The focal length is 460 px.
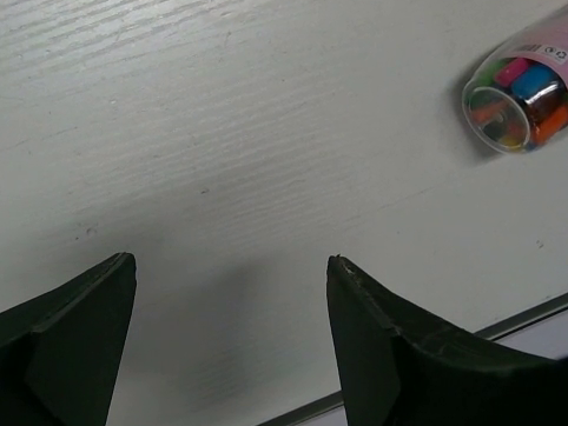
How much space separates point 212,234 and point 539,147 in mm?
149

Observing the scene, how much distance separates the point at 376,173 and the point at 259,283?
79 millimetres

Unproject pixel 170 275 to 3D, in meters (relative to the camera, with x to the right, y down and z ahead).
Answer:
(-0.054, 0.030, 0.216)

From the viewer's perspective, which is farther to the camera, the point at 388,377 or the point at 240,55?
the point at 240,55

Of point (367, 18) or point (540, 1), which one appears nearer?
point (367, 18)

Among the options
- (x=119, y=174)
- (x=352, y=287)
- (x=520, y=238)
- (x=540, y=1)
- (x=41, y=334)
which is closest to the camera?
(x=41, y=334)

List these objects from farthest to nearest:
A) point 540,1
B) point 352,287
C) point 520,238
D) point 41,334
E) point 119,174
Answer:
1. point 520,238
2. point 540,1
3. point 119,174
4. point 352,287
5. point 41,334

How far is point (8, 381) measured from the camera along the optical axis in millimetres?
70

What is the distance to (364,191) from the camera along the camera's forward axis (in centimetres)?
23.3

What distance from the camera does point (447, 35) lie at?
225mm

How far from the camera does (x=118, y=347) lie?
12.9cm

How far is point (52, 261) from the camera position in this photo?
7.86 inches

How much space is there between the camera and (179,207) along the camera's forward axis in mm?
210

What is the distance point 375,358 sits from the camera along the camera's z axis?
0.309ft

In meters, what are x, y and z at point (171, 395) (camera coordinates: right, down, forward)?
(-0.058, 0.094, 0.232)

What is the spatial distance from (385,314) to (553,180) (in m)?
0.212

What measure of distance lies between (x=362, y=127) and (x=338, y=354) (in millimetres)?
126

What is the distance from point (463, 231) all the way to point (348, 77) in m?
0.105

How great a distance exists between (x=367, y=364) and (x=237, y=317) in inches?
5.45

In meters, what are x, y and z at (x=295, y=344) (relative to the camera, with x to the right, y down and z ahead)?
(0.006, 0.069, 0.244)

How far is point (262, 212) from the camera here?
0.221 m

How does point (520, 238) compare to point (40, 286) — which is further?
point (520, 238)

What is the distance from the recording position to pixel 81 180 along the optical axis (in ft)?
0.639
